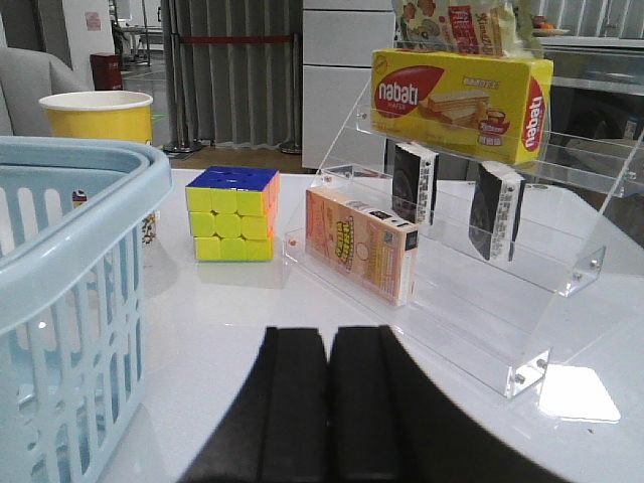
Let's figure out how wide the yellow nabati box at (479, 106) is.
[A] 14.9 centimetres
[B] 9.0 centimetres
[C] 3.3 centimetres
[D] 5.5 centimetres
B
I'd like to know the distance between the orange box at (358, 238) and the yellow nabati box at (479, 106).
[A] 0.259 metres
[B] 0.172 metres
B
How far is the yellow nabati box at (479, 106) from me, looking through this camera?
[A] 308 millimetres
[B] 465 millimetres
B
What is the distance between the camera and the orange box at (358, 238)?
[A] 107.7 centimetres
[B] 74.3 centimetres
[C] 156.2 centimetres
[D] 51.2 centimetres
D
